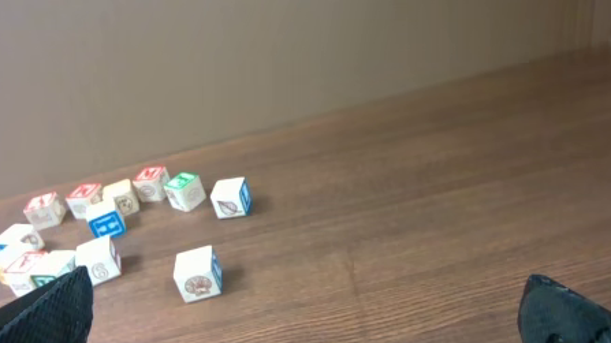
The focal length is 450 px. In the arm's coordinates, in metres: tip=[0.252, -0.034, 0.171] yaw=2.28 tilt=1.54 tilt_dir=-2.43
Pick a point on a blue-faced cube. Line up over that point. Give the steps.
Blue-faced cube: at (105, 220)
Spot straight below the gripper: below the image
Error right in the image: about -0.250 m
Error up in the image: about 0.303 m
Image right, in the arm's axes = (cos(yaw), sin(yaw)) = (cos(2.28), sin(2.28)) = (-0.651, 0.759)
Image up, in the arm's axes = (-sin(yaw), cos(yaw)) = (-0.759, -0.651)
Move = error right * image right + error up * image up = -0.250 * (-0.651, 0.759) + 0.303 * (-0.759, -0.651) = (-0.067, -0.387) m
Goal = tip + move = (0.252, -0.034) + (-0.067, -0.387) = (0.185, -0.421) m
Distance to move = sqrt((-0.067)^2 + (-0.387)^2) = 0.393 m
Lined up to begin with (within 0.02 m)? 0.393 >= 0.02, so no
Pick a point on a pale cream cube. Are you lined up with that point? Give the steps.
Pale cream cube: at (196, 265)
Spot straight below the gripper: below the image
Error right in the image: about -0.123 m
Error up in the image: about 0.199 m
Image right, in the arm's axes = (cos(yaw), sin(yaw)) = (cos(2.28), sin(2.28)) = (-0.651, 0.759)
Image up, in the arm's axes = (-sin(yaw), cos(yaw)) = (-0.759, -0.651)
Move = error right * image right + error up * image up = -0.123 * (-0.651, 0.759) + 0.199 * (-0.759, -0.651) = (-0.071, -0.223) m
Goal = tip + move = (0.252, -0.034) + (-0.071, -0.223) = (0.181, -0.257) m
Distance to move = sqrt((-0.071)^2 + (-0.223)^2) = 0.234 m
Lined up (within 0.02 m)? 0.234 >= 0.02, so no
